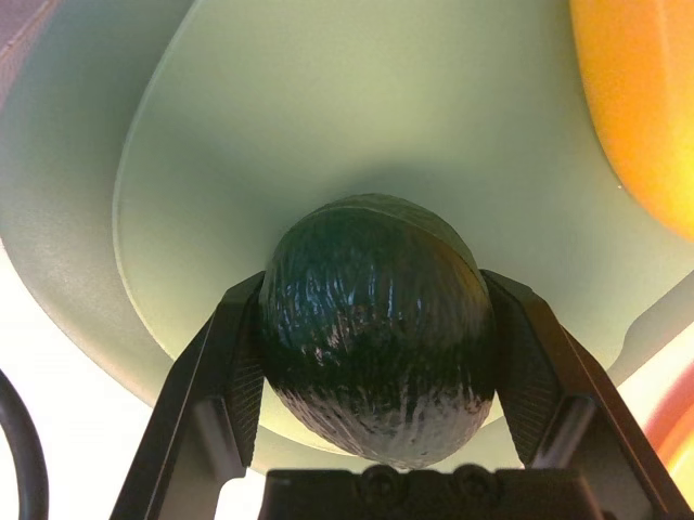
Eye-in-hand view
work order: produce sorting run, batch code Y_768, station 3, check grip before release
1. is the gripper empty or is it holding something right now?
holding something
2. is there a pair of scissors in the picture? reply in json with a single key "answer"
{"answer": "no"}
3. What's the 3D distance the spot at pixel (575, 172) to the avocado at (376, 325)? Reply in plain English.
The distance separating the spot at pixel (575, 172) and the avocado at (376, 325) is roughly 9.3 cm.
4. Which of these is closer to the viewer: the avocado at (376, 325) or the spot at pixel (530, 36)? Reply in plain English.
Of the avocado at (376, 325) and the spot at pixel (530, 36), the lower depth value goes to the avocado at (376, 325).
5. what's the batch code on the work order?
Y_768
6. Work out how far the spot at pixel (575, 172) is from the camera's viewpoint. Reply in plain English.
The spot at pixel (575, 172) has a depth from the camera of 13.7 cm.
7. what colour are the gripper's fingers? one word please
black
